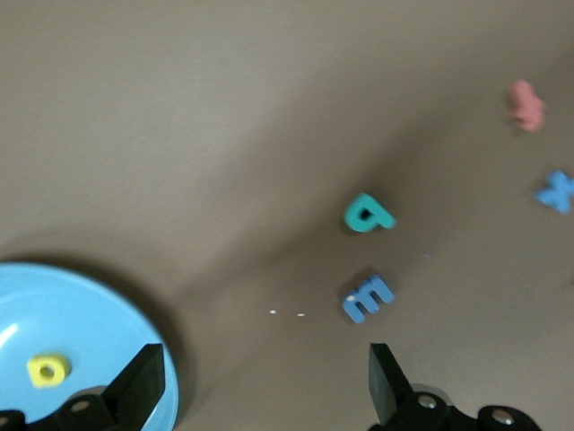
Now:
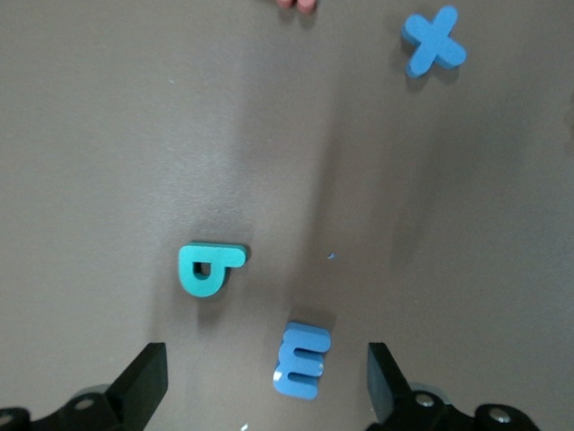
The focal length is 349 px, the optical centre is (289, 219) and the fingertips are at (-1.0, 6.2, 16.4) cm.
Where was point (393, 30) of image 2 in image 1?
[545, 169]
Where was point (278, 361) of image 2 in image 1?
[357, 290]
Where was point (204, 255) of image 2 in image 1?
[372, 208]
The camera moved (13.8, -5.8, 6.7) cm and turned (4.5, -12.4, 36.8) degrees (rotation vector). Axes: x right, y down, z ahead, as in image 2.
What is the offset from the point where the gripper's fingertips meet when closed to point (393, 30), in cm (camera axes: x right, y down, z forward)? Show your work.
Same point in image 1: (545, 169)
Lens distortion: small
Corrected for the turn = (545, 169) rotated by (-4.5, 12.4, -36.8) degrees = (576, -3)
Parallax in x = 576 - 393 = 183 px
Pixels from centre = 576 - 289 = 287 px
Depth = (focal length * move right - pixels from centre * move ahead) / parallax = (349 * 13.8 - 287 * 6.7) / 183 = (4816.2 - 1922.9) / 183 = 2893.3 / 183 = 15.8 cm
Right of the camera = (x - centre x) * depth / focal length = (393 - 289) * 15.8 / 349 = 4.7 cm
Down from the camera = (y - centre y) * depth / focal length = (30 - 219) * 15.8 / 349 = -8.6 cm
Offset = (right, down, depth) - fingertips = (4.7, -8.6, 15.8) - (-1.0, 6.2, 16.4) = (5.7, -14.8, -0.6) cm
If I closed now, would that point be between the fingertips? no
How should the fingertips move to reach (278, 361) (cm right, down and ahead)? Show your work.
Same point in image 1: (357, 290)
Lens distortion: small
Corrected for the turn = (357, 290) rotated by (-4.5, 12.4, -36.8) degrees = (479, 239)
Parallax in x = 479 - 278 = 201 px
Pixels from centre = 479 - 289 = 190 px
Depth = (focal length * move right - pixels from centre * move ahead) / parallax = (349 * 13.8 - 190 * 6.7) / 201 = (4816.2 - 1273) / 201 = 3543.2 / 201 = 17.6 cm
Right of the camera = (x - centre x) * depth / focal length = (278 - 289) * 17.6 / 349 = -0.6 cm
Down from the camera = (y - centre y) * depth / focal length = (361 - 219) * 17.6 / 349 = 7.2 cm
Offset = (right, down, depth) - fingertips = (-0.6, 7.2, 17.6) - (-1.0, 6.2, 16.4) = (0.4, 1.0, 1.2) cm
If I closed now, would that point be between the fingertips? maybe
